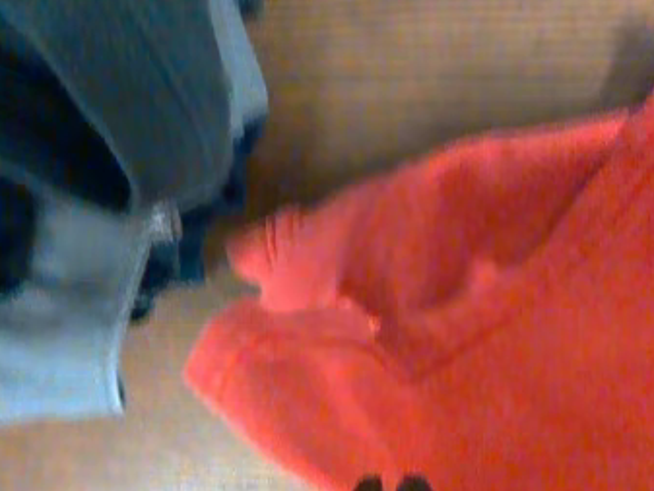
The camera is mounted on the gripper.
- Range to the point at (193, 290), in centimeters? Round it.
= 23
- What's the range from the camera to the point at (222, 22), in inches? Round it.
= 8
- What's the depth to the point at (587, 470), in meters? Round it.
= 0.19
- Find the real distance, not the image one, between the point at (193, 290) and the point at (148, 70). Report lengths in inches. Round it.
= 4
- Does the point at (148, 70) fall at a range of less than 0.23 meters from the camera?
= Yes.
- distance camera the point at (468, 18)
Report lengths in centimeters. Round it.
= 20
